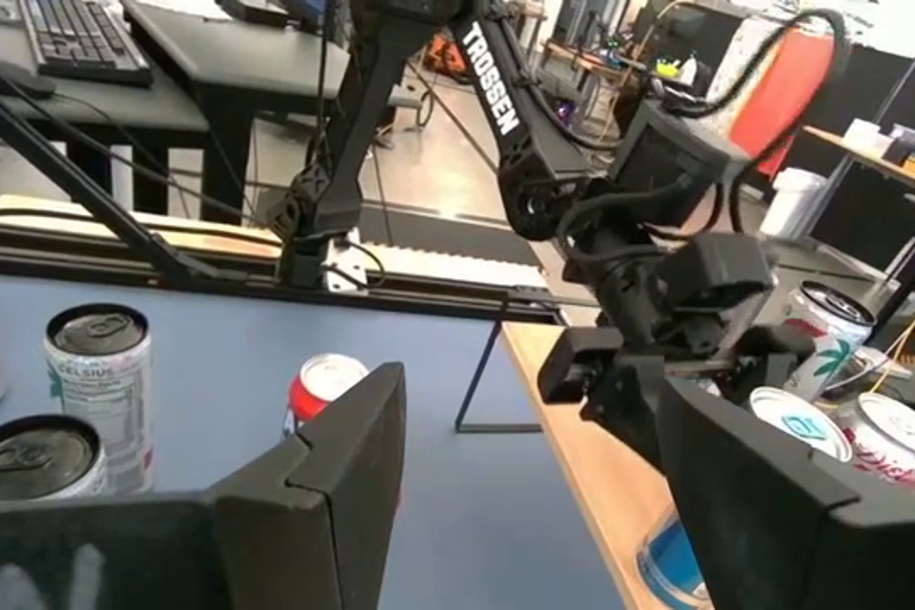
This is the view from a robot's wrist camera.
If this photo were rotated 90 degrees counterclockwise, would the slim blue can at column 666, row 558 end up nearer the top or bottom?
Top
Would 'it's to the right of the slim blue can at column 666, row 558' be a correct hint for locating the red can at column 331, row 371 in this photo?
No
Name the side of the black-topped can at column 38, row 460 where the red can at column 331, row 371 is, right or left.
Right
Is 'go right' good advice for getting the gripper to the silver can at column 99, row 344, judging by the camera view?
No
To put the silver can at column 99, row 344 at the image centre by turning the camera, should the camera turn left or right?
Left
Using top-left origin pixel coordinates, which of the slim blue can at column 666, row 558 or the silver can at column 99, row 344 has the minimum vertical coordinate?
The silver can
